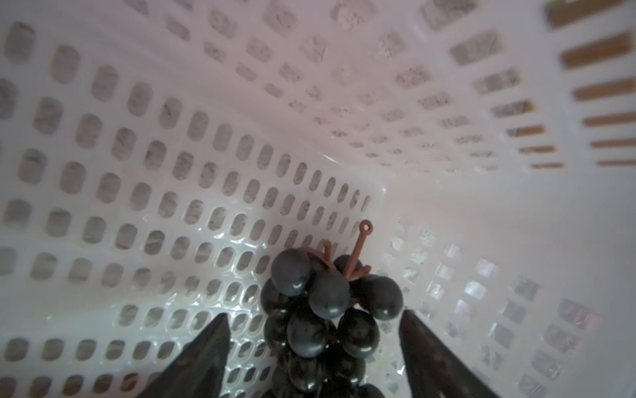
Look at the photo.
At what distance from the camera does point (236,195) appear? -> I'd estimate 10.2 cm.
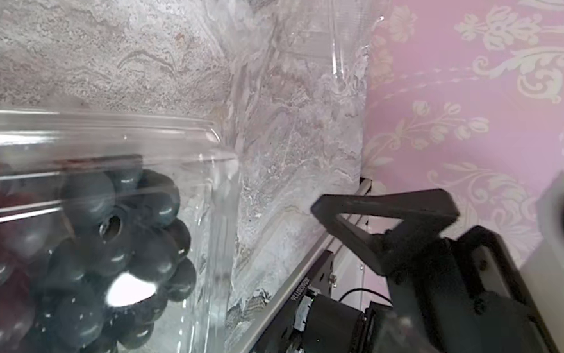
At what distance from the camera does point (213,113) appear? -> I'd estimate 30.6 cm.
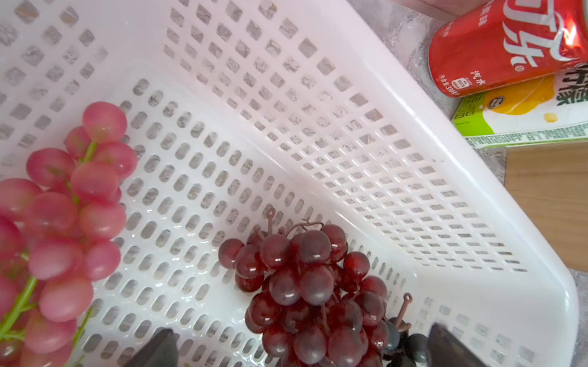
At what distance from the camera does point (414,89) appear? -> I'd estimate 11.8 cm.
